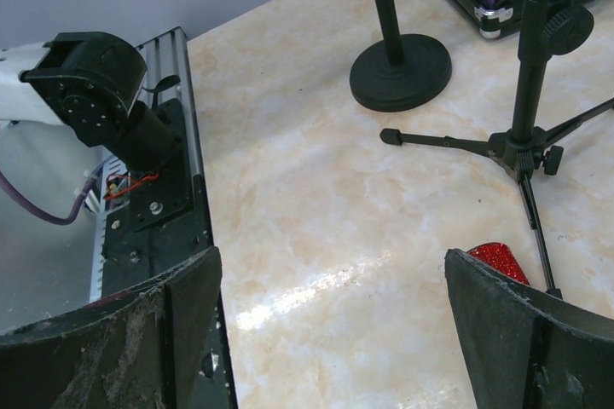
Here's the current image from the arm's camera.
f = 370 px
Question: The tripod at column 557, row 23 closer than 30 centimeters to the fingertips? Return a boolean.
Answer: true

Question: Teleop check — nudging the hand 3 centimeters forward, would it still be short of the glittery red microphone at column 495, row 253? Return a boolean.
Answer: true

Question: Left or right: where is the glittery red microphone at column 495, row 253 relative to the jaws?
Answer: right

